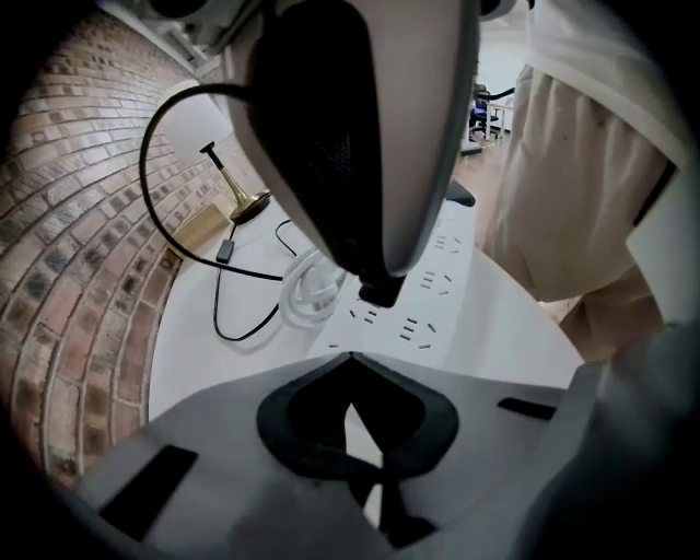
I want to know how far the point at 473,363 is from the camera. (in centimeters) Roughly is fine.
10 centimeters
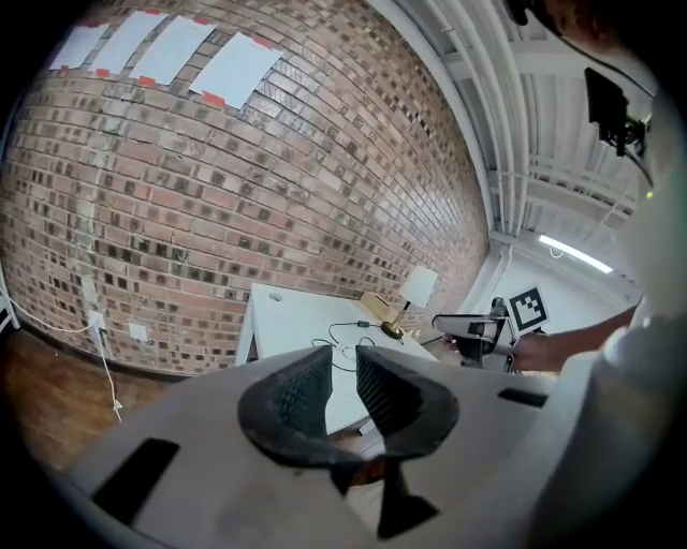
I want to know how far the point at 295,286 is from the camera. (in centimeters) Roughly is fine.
77 centimeters
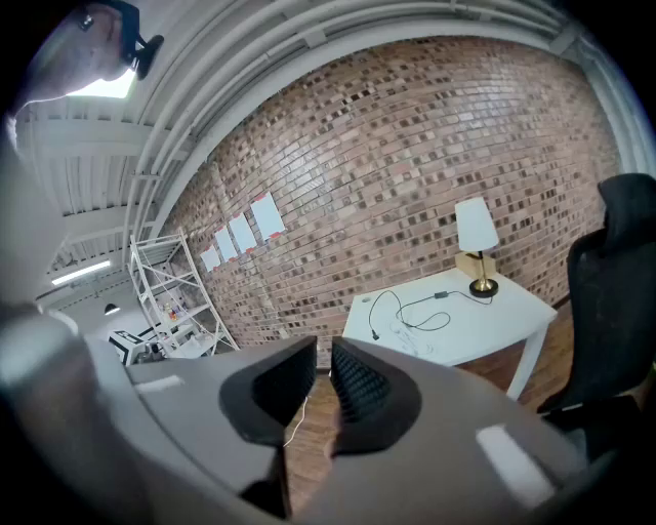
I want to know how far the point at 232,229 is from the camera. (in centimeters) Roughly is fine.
119 centimeters
